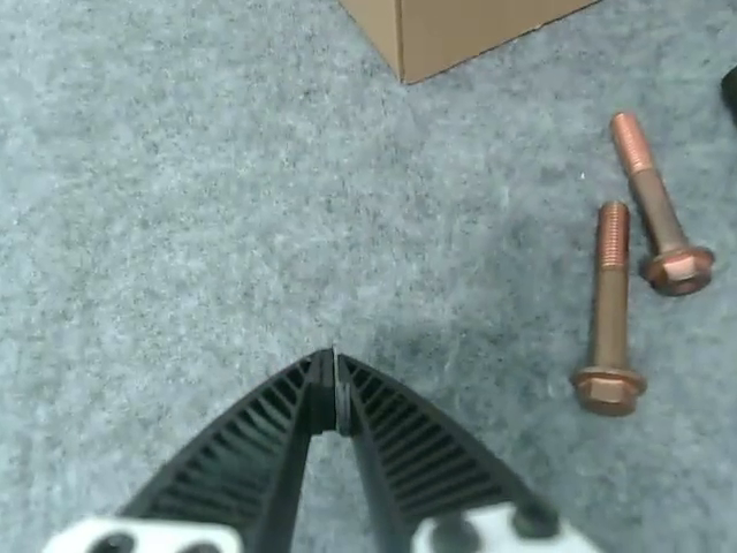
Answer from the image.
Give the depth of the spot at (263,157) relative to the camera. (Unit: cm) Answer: 21.8
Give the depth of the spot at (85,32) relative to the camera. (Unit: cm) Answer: 26.2
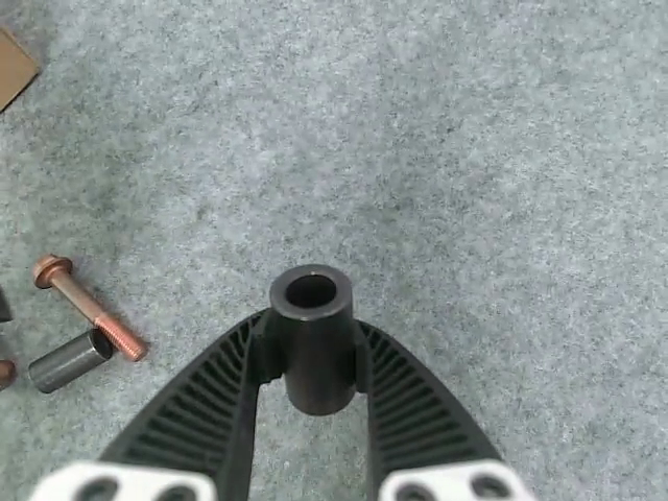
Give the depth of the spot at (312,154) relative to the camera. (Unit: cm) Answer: 27.2
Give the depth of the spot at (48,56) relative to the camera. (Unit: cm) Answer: 30.6
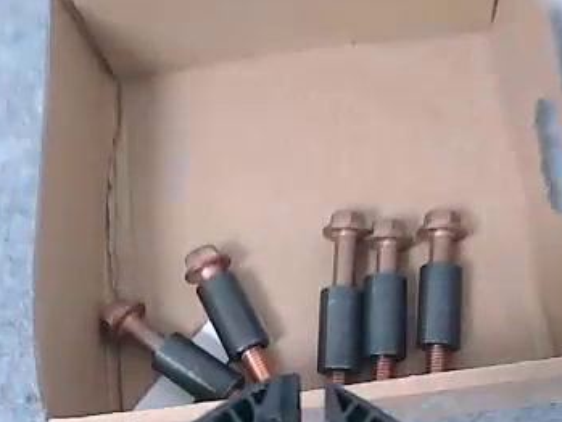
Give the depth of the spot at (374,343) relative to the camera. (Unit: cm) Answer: 28.8
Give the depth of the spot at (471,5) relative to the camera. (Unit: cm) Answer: 33.7
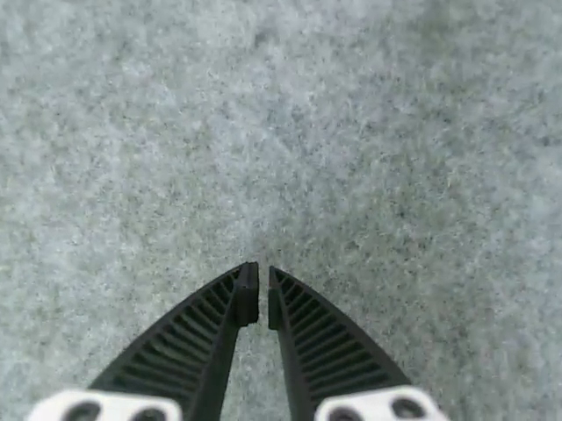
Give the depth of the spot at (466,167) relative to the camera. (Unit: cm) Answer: 14.2
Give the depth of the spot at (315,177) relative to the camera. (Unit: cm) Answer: 14.2
